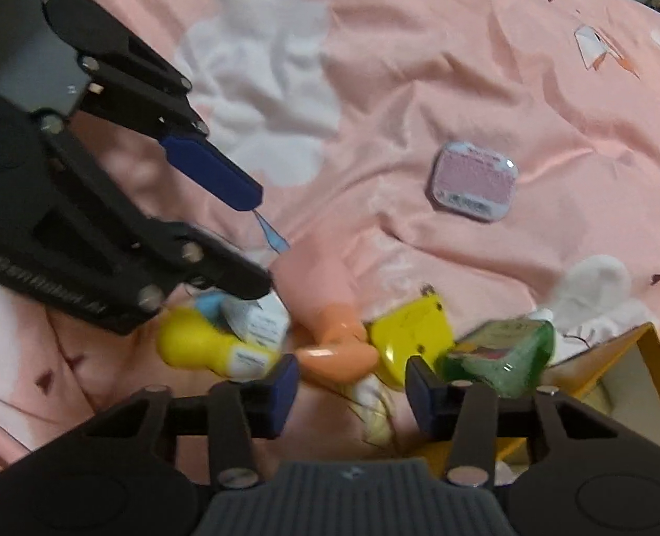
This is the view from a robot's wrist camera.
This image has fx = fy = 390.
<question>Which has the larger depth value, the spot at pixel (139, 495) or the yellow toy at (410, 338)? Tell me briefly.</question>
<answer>The farther one is the yellow toy at (410, 338).</answer>
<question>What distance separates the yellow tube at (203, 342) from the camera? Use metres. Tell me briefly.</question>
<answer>I'd estimate 0.212 m.</answer>
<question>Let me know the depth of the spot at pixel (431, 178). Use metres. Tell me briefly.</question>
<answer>It's 0.269 m away.</answer>
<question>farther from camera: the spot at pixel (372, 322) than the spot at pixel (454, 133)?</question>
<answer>No</answer>
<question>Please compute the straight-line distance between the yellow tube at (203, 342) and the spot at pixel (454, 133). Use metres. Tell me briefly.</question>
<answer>It's about 0.214 m.</answer>
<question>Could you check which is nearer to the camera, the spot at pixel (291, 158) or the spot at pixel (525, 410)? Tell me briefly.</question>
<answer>The spot at pixel (525, 410), by the look of it.</answer>
